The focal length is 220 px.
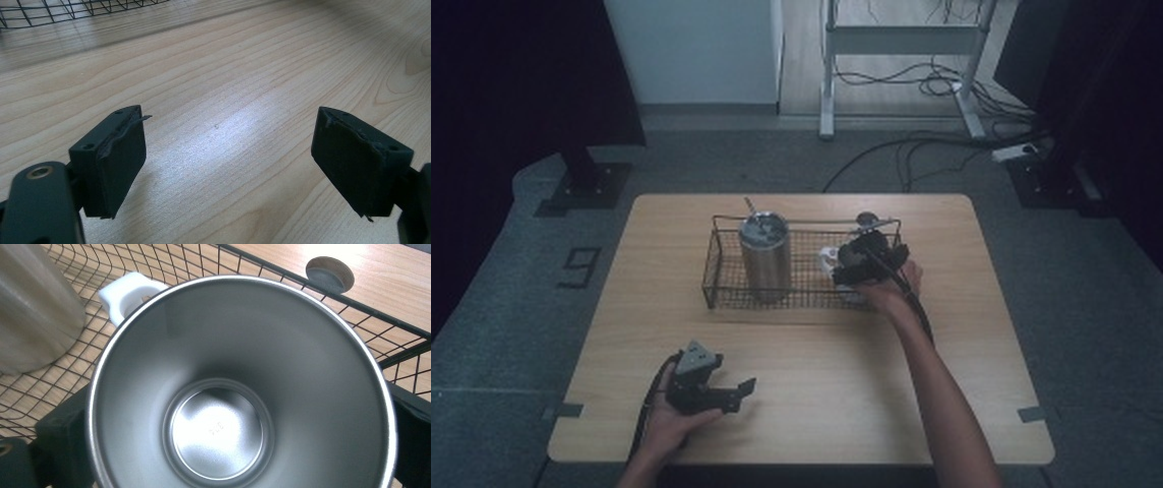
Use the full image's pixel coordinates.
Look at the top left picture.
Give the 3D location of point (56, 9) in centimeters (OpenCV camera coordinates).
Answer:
(-12.4, -8.8, 17.1)

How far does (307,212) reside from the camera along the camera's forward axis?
123 mm

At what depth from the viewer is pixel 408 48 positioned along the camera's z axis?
0.245 metres

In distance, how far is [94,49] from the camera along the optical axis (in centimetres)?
15.7

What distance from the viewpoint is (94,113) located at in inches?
5.15

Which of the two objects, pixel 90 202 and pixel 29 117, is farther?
pixel 29 117

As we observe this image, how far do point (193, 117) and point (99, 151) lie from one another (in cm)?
7.9

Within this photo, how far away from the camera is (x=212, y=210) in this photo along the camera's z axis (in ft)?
0.376

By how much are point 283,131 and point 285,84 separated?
0.045m

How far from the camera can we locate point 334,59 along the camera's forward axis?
8.12 inches

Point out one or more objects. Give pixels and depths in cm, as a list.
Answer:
- basket (77,11): 17.3 cm

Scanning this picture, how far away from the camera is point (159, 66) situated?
160 millimetres

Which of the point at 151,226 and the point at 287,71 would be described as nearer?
the point at 151,226

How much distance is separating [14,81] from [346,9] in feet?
1.088

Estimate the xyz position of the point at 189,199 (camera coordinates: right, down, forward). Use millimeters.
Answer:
(-14, 41, 115)

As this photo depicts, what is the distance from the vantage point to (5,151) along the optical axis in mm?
111

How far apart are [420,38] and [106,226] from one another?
369mm

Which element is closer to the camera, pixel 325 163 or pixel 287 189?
pixel 325 163
